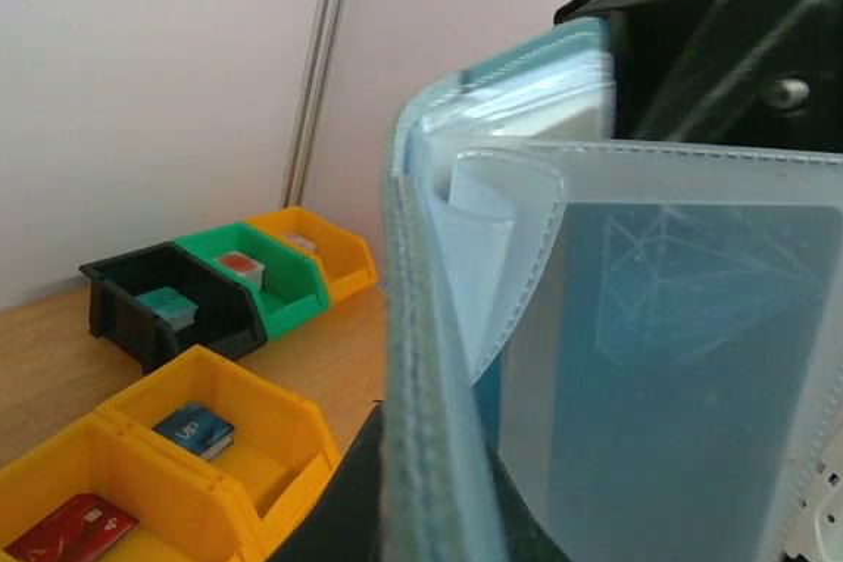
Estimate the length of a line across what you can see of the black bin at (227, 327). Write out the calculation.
Physical span ≈ 17.5 cm
Opposite edges: (89, 319), (251, 292)
Apparent span = √((251 - 89)² + (319 - 292)²) = 164 px
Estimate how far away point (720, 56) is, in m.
0.124
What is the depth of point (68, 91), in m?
0.609
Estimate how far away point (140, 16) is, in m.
0.642
